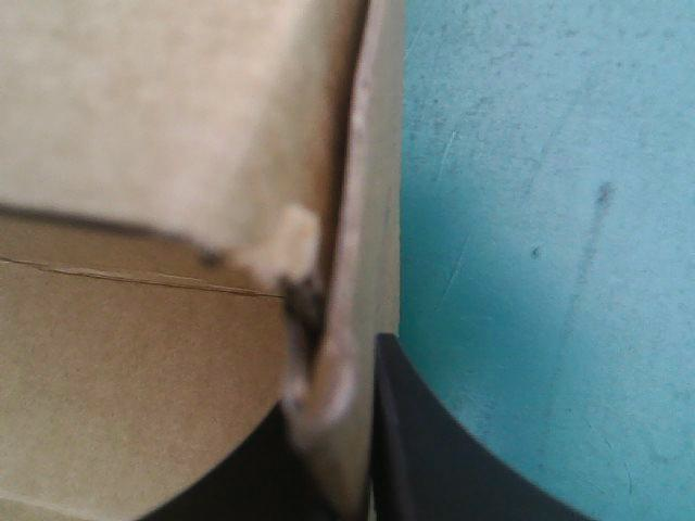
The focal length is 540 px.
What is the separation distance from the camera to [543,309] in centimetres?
24.2

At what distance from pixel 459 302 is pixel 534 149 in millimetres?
79

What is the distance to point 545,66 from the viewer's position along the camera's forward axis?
9.91 inches

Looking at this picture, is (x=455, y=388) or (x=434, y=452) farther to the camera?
(x=455, y=388)

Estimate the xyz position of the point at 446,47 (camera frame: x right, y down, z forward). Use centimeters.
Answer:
(4.9, -9.3, 26.6)

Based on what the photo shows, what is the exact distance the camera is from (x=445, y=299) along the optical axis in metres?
0.254

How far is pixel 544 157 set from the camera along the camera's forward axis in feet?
0.813

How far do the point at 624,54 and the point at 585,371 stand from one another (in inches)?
5.59

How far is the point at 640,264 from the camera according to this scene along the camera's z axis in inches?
9.17

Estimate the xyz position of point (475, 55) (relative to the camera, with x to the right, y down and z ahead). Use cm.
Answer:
(6.2, -8.7, 26.2)

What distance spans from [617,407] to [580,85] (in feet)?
0.470

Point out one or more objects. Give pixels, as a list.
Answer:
- narrower strip [376,195]

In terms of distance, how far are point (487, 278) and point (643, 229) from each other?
0.225 feet

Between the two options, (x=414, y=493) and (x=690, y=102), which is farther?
(x=690, y=102)

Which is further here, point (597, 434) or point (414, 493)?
point (597, 434)

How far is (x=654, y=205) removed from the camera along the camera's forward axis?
0.766ft

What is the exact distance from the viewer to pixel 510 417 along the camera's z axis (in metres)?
0.242

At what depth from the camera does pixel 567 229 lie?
0.242 meters
